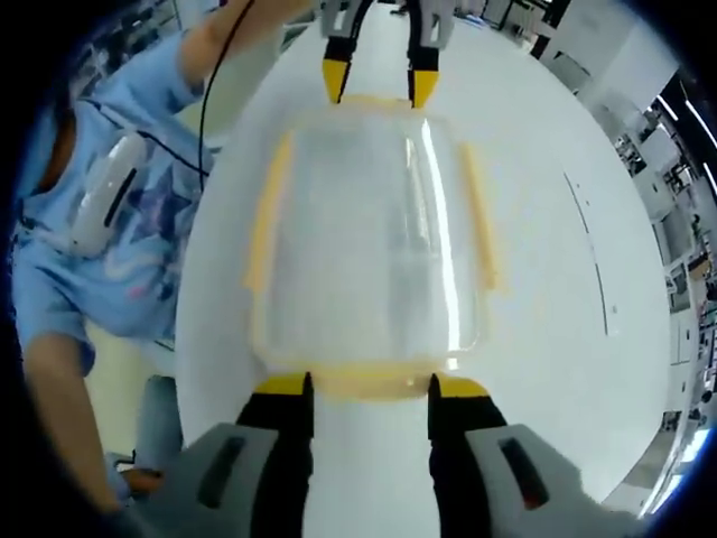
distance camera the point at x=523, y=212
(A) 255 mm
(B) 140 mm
(A) 255 mm
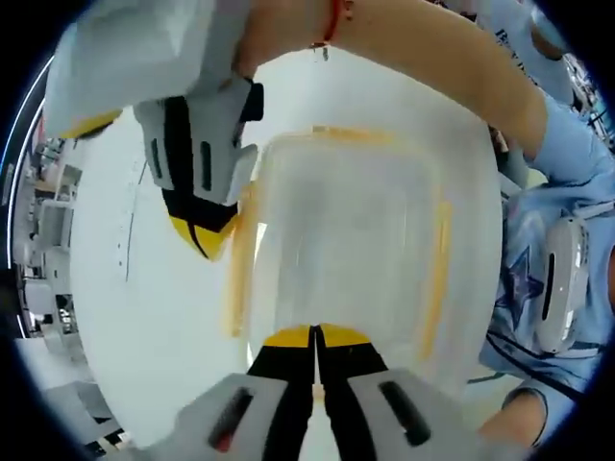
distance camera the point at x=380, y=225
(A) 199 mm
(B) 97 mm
(A) 199 mm
